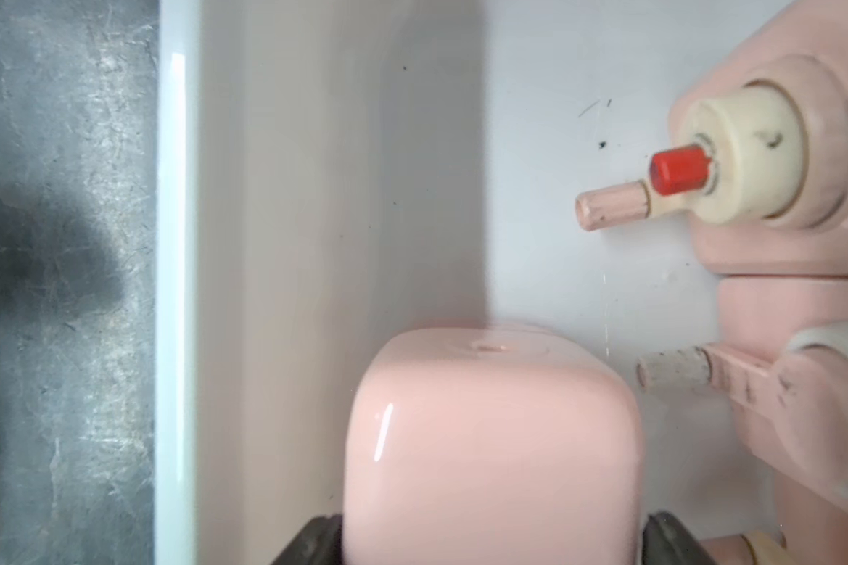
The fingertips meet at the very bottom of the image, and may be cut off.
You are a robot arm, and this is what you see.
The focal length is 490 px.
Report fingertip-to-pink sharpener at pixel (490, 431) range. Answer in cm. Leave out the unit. 2.8
